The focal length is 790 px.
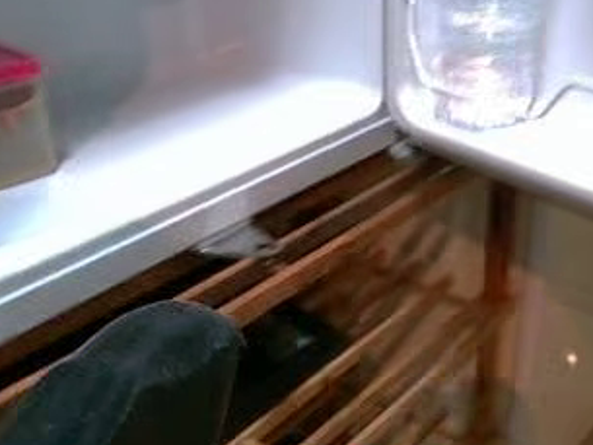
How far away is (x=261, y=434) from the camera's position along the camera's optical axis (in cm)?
55.5

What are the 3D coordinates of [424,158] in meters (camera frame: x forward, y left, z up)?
(0.584, -0.096, 0.048)

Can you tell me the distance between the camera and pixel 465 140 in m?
0.520

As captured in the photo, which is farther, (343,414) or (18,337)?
(343,414)

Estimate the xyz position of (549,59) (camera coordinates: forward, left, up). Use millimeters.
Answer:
(479, -157, 102)

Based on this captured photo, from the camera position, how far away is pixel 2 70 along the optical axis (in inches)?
18.51

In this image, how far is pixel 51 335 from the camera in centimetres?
43.7

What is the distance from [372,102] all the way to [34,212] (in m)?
0.240

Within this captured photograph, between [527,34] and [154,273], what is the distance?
262mm

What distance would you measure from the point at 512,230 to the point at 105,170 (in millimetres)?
357

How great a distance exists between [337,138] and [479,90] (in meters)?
0.103

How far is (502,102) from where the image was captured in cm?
49.8

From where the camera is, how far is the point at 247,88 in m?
0.614

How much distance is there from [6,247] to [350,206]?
0.705 ft

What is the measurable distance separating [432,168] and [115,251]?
0.255 metres

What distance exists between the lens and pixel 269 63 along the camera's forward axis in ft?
2.102

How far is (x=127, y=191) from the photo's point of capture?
48.3 cm

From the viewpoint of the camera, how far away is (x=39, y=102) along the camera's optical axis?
1.622 ft

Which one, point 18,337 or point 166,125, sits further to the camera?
point 166,125

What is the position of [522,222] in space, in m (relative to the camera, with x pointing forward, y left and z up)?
(0.688, -0.202, 0.001)
